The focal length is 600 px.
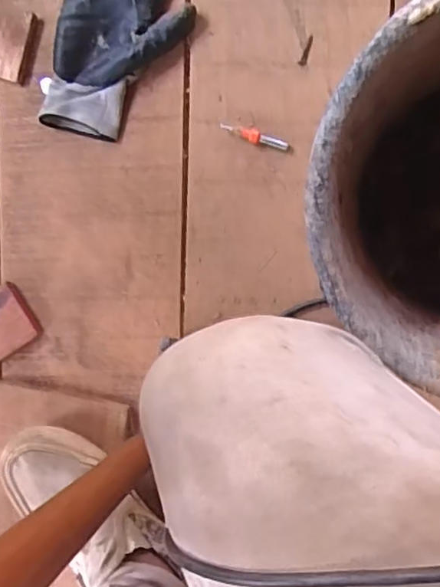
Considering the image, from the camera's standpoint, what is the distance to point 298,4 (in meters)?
0.561

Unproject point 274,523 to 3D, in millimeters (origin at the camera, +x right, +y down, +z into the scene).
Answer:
(25, 106, 272)

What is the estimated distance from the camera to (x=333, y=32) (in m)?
0.556

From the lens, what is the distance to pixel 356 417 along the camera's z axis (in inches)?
11.28

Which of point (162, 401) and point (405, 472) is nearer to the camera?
point (405, 472)

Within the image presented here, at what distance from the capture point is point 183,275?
1.987ft

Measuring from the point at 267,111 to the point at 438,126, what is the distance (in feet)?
0.529

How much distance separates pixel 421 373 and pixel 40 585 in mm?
257

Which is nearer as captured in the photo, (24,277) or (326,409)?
(326,409)

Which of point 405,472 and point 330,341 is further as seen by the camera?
point 330,341

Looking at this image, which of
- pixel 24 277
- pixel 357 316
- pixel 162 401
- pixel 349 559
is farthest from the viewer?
pixel 24 277

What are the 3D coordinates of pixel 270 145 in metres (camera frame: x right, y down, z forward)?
(0.049, -0.143, 0.578)

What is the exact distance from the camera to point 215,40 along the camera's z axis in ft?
1.891

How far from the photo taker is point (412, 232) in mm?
527

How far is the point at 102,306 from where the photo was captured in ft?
2.048

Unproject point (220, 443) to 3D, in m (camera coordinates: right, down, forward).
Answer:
(0.000, 0.073, 0.291)

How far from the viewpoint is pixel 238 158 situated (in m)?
0.584

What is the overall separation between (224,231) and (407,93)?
0.213 m

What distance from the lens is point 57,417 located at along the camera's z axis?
0.629 m

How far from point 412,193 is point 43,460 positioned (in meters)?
0.430

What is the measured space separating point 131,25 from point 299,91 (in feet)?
0.559

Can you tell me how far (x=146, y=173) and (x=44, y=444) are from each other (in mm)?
282

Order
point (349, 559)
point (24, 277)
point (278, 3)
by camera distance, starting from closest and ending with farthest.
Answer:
1. point (349, 559)
2. point (278, 3)
3. point (24, 277)
